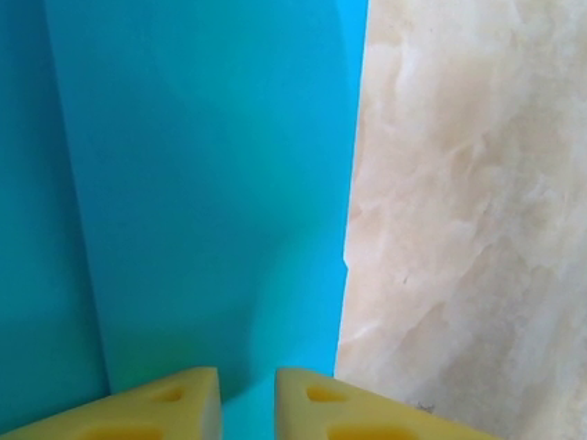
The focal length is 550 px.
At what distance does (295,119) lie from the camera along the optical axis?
9.1 cm

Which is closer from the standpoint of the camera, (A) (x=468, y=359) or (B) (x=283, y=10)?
(B) (x=283, y=10)

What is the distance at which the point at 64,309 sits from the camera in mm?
70

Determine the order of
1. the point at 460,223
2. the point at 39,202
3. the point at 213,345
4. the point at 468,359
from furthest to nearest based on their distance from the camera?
the point at 468,359 > the point at 460,223 > the point at 213,345 > the point at 39,202

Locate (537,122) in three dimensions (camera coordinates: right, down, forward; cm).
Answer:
(6.8, -2.8, 15.9)

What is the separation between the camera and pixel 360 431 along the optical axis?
73 millimetres

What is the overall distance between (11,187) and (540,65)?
0.459ft

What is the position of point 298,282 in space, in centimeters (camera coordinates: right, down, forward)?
(0.1, 1.1, 10.2)

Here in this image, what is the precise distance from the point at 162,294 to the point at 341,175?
0.137ft

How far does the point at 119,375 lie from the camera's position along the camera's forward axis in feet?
0.256

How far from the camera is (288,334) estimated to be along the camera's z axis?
0.102m

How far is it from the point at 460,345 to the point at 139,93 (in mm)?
122

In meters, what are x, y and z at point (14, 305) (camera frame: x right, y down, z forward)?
(-0.035, 0.011, 0.066)

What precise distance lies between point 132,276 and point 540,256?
0.490 feet

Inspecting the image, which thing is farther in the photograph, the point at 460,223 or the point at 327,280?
the point at 460,223

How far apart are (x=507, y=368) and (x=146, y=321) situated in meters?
0.145

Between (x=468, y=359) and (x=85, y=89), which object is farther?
(x=468, y=359)

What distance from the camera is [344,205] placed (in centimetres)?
10.6

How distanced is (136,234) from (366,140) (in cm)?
5.2

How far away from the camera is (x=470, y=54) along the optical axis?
12.6cm

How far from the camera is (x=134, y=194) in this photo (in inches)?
2.85

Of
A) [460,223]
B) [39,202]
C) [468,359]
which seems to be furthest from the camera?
[468,359]

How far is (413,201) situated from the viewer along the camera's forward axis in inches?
4.88
